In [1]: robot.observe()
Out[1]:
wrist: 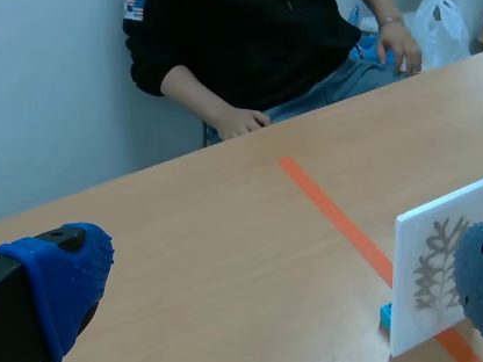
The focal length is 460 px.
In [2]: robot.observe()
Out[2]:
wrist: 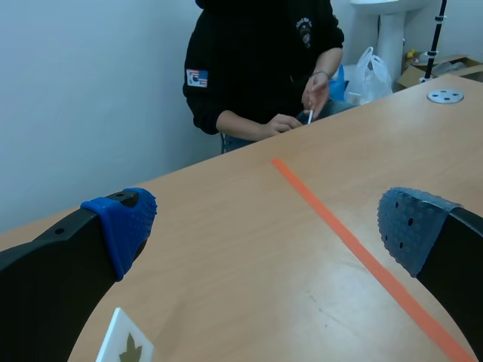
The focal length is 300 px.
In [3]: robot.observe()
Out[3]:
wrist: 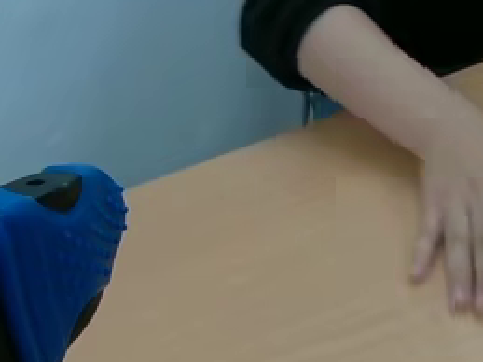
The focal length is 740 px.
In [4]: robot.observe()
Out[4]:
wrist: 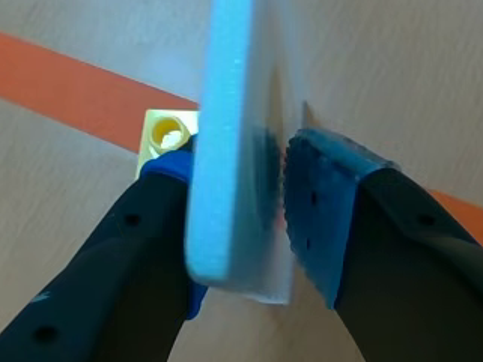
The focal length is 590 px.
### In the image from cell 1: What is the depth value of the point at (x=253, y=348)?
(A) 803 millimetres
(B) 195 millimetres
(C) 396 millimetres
C

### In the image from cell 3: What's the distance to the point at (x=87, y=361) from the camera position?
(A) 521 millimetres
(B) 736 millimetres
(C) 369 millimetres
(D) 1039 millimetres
A

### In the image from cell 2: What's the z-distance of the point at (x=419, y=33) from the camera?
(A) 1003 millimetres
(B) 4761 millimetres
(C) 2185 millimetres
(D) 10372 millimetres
C

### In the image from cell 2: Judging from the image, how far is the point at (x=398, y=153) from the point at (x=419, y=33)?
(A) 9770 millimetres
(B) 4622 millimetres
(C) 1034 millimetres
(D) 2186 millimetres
D

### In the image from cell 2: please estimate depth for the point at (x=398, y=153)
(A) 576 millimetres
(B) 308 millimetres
A

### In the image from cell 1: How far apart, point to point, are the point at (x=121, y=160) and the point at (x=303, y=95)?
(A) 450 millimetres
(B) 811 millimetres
A

